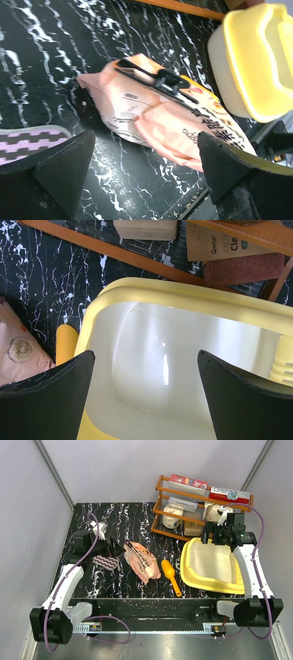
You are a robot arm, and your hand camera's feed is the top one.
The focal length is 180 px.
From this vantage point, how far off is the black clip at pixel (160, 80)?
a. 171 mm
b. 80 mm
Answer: a.
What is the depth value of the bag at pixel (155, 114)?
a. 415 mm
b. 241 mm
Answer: b.
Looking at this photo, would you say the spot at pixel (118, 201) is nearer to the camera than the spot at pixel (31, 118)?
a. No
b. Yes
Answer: a.
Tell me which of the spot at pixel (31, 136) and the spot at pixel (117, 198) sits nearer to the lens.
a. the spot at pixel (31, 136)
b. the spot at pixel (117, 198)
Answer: a.
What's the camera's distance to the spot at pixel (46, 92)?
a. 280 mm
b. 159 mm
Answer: a.
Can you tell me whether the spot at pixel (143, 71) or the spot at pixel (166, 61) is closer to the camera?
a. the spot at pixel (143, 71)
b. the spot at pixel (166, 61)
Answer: a.
